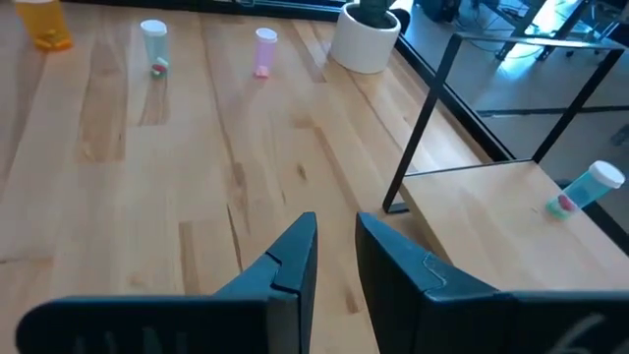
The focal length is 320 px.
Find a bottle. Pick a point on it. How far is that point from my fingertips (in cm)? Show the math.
Where the fingertips would meet: at (345, 232), depth ≈ 10.9 cm
Bottle: at (585, 189), depth ≈ 30.4 cm
Forward = object depth - fingertip depth = 30.4 - 10.9 = 19.5 cm
Right of the fingertips ≈ 24.9 cm
Down from the fingertips ≈ -0.8 cm
Distance = √(forward² + right² + down²) = √(19.5² + 24.9² + (-0.8)²) = 31.6 cm
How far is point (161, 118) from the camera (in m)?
0.35
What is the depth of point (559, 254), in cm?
29.1
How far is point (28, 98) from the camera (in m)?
0.33
